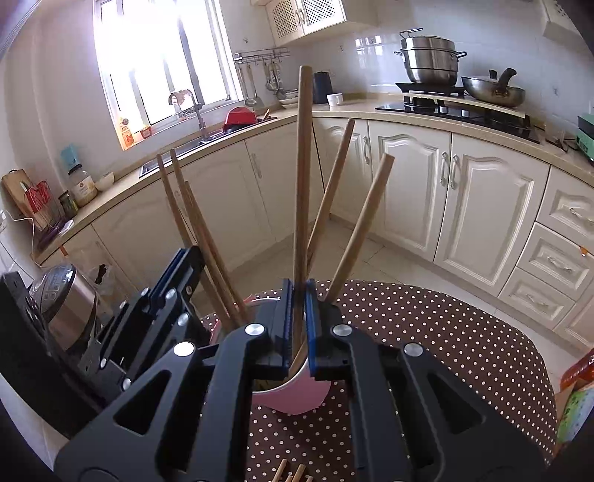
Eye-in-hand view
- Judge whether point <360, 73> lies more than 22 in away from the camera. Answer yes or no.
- Yes.
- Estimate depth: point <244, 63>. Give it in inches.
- Around 50.9 in.
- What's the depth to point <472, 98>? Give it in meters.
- Around 0.630 m.
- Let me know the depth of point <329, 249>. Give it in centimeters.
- Around 134.7 cm.
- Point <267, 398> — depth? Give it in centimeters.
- Around 11.7 cm.
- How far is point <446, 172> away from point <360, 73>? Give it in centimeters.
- Around 107.4 cm.
